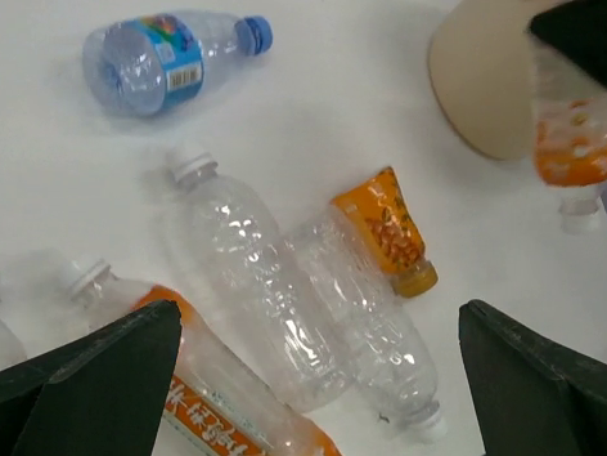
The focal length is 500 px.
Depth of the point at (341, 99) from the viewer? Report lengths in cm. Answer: ~51.8 centimeters.
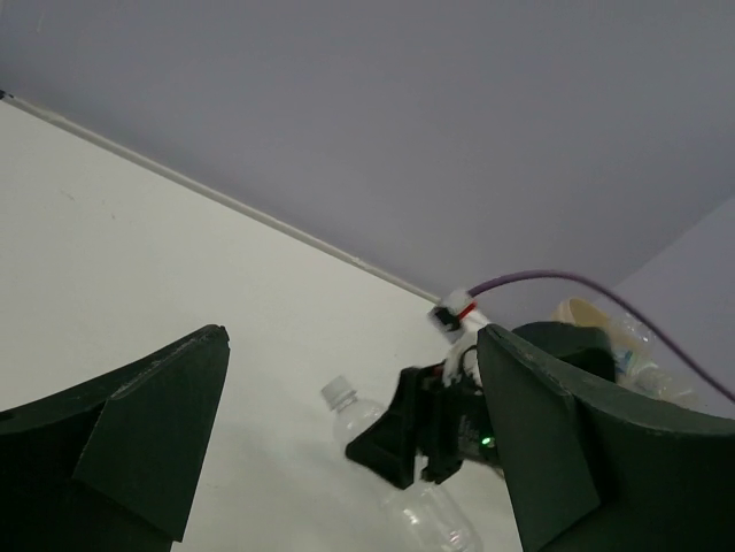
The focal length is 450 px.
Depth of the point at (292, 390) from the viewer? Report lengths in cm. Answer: ~56.5 centimeters.
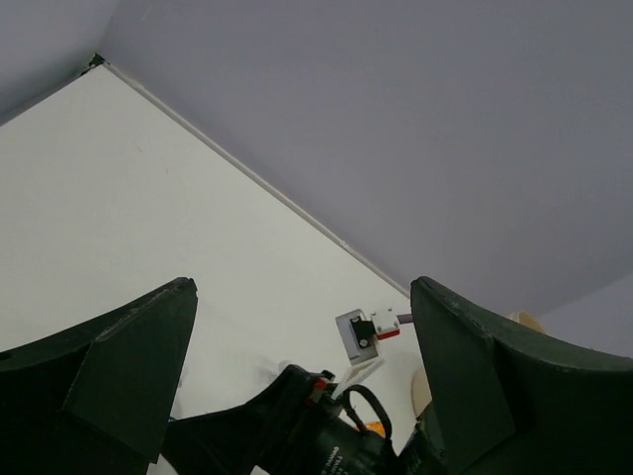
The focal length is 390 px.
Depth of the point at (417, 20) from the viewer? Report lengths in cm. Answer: ~62.5 centimeters.
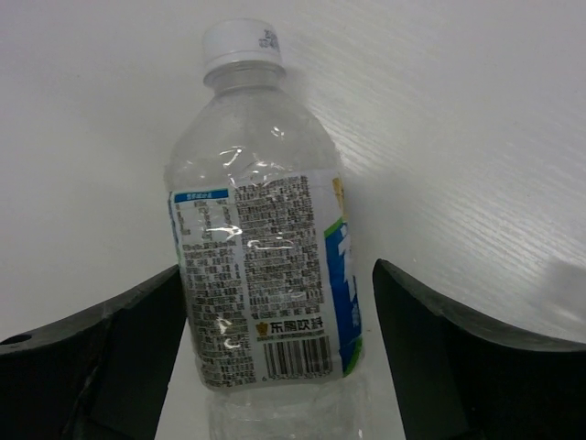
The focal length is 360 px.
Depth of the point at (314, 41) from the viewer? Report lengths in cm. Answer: ~16.9 centimeters.
